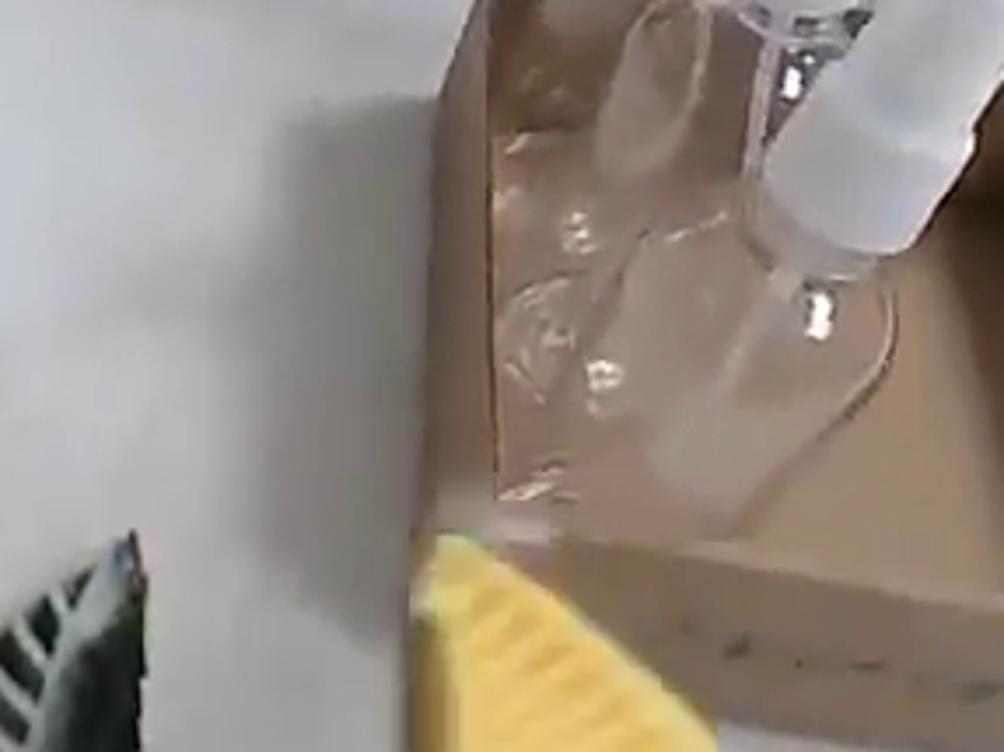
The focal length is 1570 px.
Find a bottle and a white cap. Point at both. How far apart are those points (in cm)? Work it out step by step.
Bottle: pixel (739, 334), depth: about 23.5 cm
White cap: pixel (879, 141), depth: about 20.7 cm
Offset across the image: about 2.8 cm
Depth offset = 23.5 - 20.7 = 2.8 cm
Distance = sqrt(offset across the image^2 + depth offset^2) = sqrt(2.8^2 + 2.8^2) = 4.0 cm
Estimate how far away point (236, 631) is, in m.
0.281
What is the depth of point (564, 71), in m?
0.347
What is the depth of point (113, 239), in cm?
33.4
